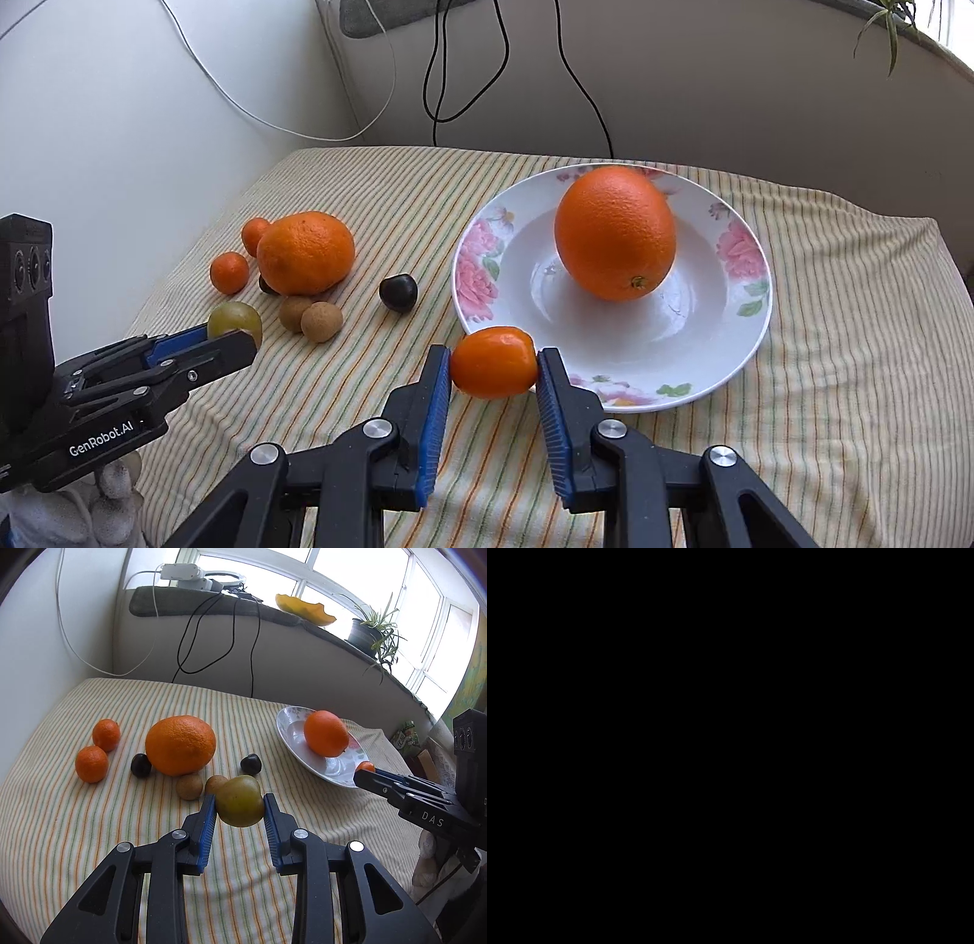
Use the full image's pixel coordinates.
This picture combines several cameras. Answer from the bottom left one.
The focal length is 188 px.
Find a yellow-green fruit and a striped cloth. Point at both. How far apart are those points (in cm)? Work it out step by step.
Yellow-green fruit: pixel (241, 801), depth ≈ 10.5 cm
Striped cloth: pixel (91, 838), depth ≈ 11.2 cm
Gap across the image ≈ 14.0 cm
Depth gap = 11.2 − 10.5 = 0.7 cm
Straight-line distance = √(gap across the image² + depth gap²) = √(14.0² + 0.7²) = 14.0 cm
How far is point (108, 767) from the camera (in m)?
0.161
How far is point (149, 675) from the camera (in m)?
0.429
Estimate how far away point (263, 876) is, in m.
0.134
